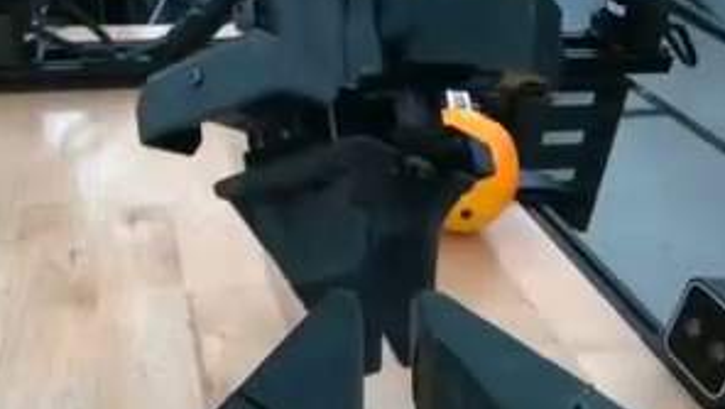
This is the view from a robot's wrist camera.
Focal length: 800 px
is point (50,268) behind point (571,69) depth-wise
True or false? -> false
Guess how far point (618,292) is from the lens. -> 0.485 meters
Tell me how far into the scene point (579,123) sits, measured from the camera. -> 0.861 meters
